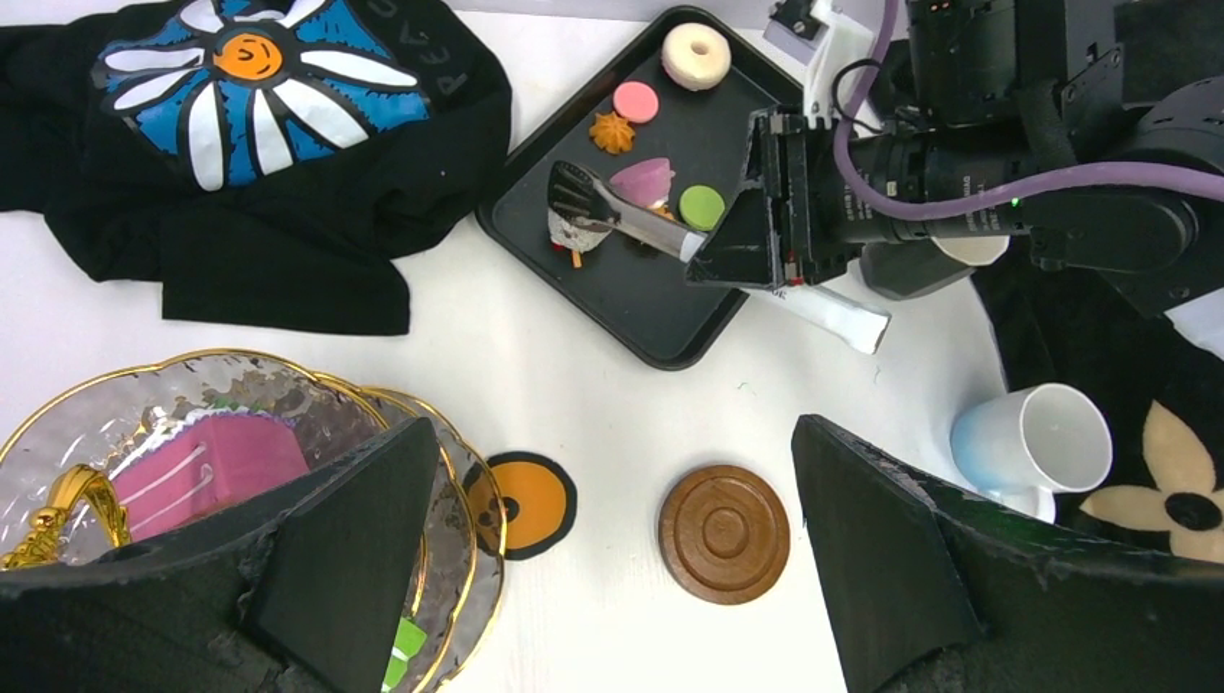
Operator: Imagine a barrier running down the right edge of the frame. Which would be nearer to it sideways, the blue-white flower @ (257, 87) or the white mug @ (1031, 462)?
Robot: the white mug
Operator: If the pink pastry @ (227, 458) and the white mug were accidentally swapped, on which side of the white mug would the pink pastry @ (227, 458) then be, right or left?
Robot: right
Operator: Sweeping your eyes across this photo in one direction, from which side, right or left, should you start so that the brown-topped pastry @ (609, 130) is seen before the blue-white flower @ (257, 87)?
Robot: right
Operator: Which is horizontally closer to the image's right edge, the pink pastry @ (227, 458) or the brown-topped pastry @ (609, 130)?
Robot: the brown-topped pastry
